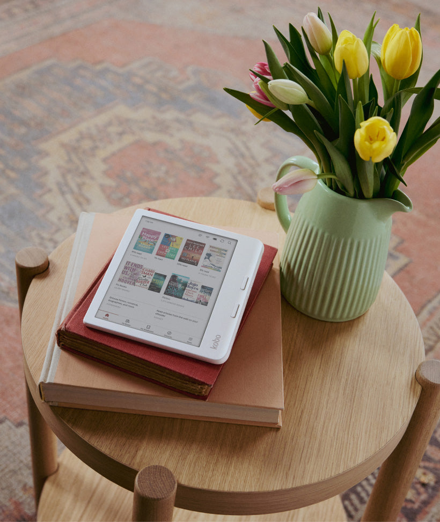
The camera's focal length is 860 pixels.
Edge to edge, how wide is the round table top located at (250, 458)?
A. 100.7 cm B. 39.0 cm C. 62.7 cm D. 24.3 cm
B
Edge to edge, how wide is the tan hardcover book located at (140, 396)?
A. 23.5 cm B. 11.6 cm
A
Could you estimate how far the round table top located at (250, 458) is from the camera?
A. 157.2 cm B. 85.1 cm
B
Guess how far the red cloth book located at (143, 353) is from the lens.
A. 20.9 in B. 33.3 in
B
